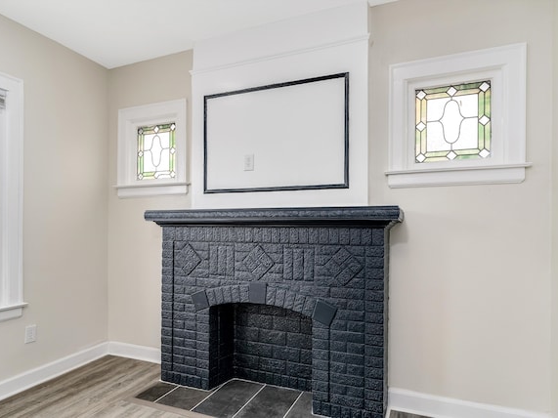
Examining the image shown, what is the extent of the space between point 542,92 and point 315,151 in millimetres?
1331

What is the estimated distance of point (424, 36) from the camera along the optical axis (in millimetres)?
2314

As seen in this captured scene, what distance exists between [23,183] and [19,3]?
3.87 feet

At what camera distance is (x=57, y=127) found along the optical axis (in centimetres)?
286

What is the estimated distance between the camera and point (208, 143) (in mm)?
2806

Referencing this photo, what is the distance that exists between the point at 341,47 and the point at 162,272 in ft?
6.67

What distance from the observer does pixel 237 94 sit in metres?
2.71

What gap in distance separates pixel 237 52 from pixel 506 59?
1752 millimetres

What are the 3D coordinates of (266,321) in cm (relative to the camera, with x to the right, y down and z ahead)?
(-9, 82, 267)

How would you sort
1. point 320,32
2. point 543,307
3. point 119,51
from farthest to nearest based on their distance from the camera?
point 119,51 > point 320,32 > point 543,307

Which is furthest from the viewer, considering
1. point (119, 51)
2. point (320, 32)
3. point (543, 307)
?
point (119, 51)

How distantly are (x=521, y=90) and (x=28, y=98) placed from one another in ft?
10.7

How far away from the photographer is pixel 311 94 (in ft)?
8.15

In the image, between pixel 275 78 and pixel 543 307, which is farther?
pixel 275 78

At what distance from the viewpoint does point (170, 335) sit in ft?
8.88

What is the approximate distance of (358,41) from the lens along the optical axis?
2.35 meters

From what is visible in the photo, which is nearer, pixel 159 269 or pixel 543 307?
pixel 543 307

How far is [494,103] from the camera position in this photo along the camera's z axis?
86.3 inches

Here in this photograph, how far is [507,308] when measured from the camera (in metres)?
2.14

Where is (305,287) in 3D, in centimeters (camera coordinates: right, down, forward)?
(17, 49, 230)

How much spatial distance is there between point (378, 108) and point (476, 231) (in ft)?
3.19

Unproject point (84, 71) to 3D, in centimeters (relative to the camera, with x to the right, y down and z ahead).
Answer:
(-166, -117, 310)
